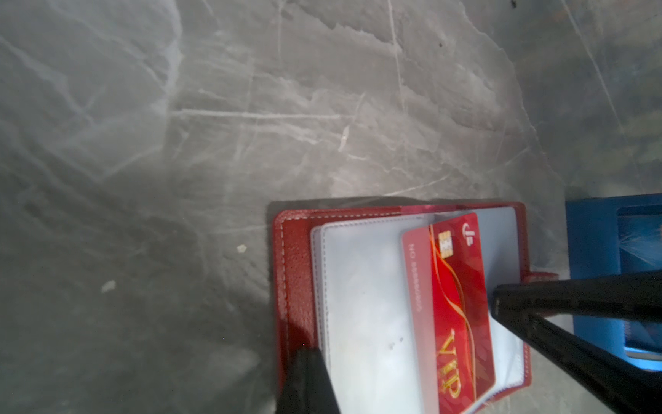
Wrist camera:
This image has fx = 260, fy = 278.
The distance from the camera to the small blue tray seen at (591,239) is 19.3 centimeters.
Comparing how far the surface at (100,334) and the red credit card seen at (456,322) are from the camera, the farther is the red credit card seen at (456,322).
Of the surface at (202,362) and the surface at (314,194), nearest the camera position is the surface at (202,362).
